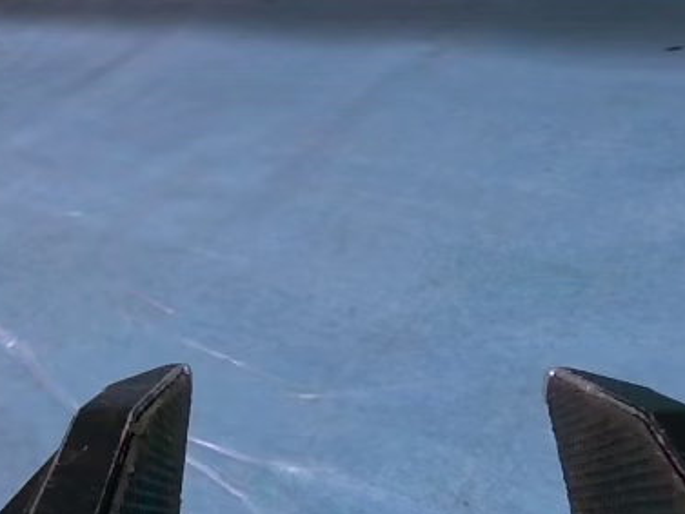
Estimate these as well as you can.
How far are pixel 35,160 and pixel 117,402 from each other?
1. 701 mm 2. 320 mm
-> 2
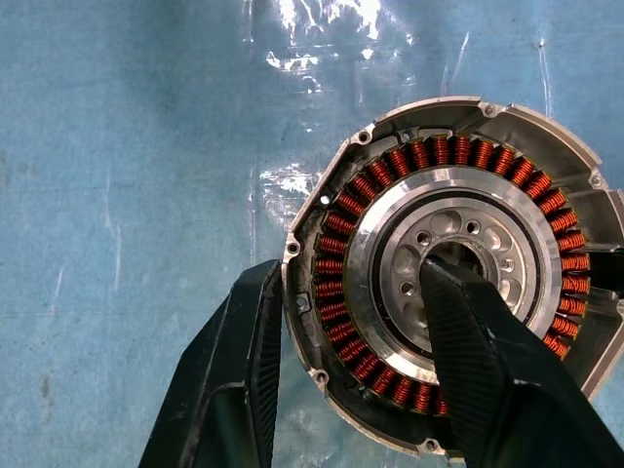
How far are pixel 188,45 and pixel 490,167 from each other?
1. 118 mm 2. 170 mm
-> 1
